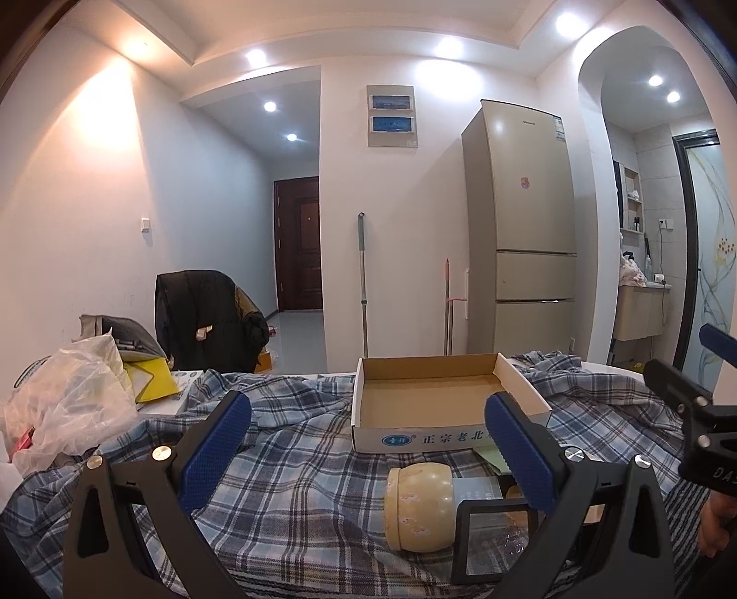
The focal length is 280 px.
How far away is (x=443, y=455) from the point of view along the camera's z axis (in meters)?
0.278

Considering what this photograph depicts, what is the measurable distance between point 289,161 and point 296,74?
2.585 meters

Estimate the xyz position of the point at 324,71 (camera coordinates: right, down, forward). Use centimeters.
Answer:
(-30.8, -169.8, 145.5)

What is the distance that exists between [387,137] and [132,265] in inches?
73.32

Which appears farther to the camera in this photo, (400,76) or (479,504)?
(400,76)

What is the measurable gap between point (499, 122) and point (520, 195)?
39.8cm

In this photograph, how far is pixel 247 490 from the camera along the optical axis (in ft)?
0.723

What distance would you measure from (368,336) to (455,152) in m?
1.343

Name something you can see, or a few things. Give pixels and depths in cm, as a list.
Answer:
- shallow cardboard box (442, 406): 37.4 cm
- cream jar (422, 505): 14.7 cm
- plaid cloth (300, 470): 25.0 cm
- black-framed panel (488, 539): 15.7 cm

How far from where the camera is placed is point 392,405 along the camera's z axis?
0.382 meters

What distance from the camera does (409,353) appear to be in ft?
5.986

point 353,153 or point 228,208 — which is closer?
point 353,153

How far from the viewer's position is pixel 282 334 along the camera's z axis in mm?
3239

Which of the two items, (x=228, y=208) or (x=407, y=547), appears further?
(x=228, y=208)

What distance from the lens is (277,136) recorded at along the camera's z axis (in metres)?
2.872

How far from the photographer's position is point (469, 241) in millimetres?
1666

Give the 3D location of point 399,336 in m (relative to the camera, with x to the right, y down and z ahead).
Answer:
(0.197, 0.159, 1.805)

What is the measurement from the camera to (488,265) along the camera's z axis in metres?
1.360
